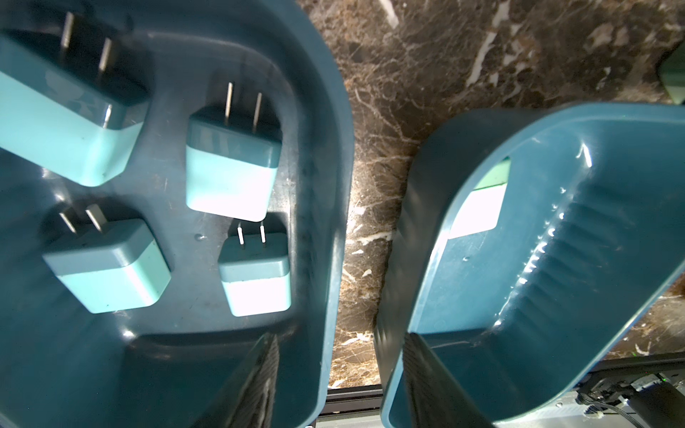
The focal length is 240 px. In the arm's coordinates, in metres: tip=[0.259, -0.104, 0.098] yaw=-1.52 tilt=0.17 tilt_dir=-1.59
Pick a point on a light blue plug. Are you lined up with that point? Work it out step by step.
Light blue plug: at (108, 262)
Going straight down, the gripper lands at: (331, 305)
Error right in the image ≈ -0.114 m
Error up in the image ≈ 0.007 m
Image right, in the arm's axes = (cos(yaw), sin(yaw)) = (cos(-1.52), sin(-1.52)) = (0.051, -0.999)
Image up, in the arm's axes = (-sin(yaw), cos(yaw)) = (0.999, 0.051)
Move = error right × image right + error up × image up = -0.114 × (0.051, -0.999) + 0.007 × (0.999, 0.051) = (0.001, 0.114) m
Target = tip + move = (0.259, -0.104) + (0.001, 0.114) = (0.260, 0.010) m
Distance to move = √(0.001² + 0.114²) = 0.114 m
Lined up (within 0.02 m)? 0.114 ≥ 0.02, so no
